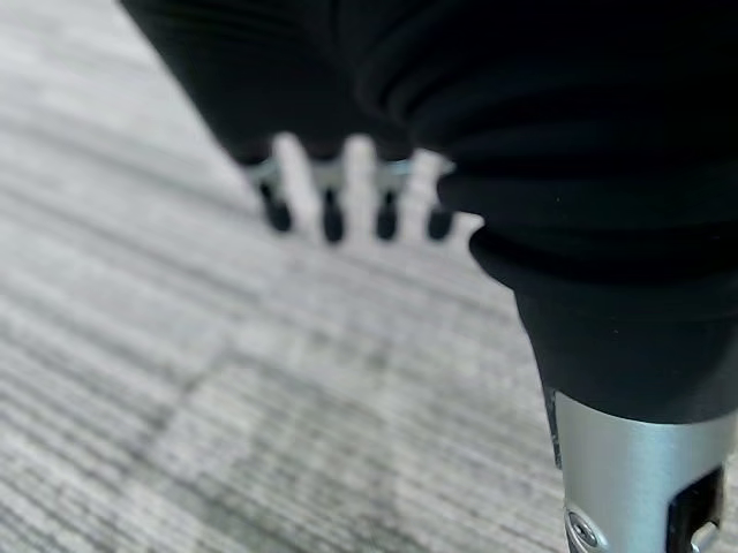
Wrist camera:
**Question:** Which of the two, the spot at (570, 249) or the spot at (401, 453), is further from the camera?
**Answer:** The spot at (401, 453).

